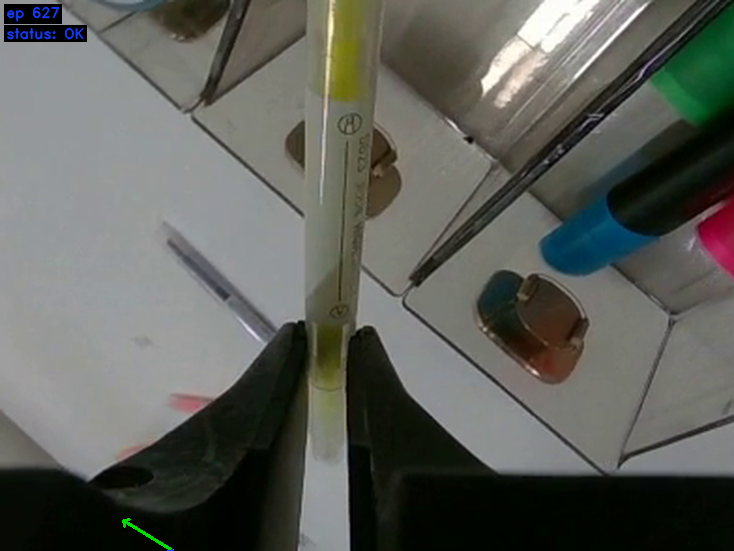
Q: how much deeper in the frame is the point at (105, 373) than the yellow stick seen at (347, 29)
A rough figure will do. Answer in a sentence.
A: It's 52 centimetres deeper.
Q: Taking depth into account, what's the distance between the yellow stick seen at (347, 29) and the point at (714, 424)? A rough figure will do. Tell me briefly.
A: Around 14 centimetres, point to point.
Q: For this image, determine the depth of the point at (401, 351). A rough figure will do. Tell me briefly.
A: Approximately 35 centimetres.
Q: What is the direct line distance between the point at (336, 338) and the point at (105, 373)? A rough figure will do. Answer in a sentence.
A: It's about 53 centimetres.
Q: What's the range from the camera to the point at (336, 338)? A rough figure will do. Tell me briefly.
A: 14 centimetres.
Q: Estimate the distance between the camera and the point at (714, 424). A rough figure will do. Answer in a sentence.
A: It's about 19 centimetres away.
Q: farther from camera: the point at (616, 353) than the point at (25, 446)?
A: no
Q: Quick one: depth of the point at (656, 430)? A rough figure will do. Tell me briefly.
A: Approximately 21 centimetres.
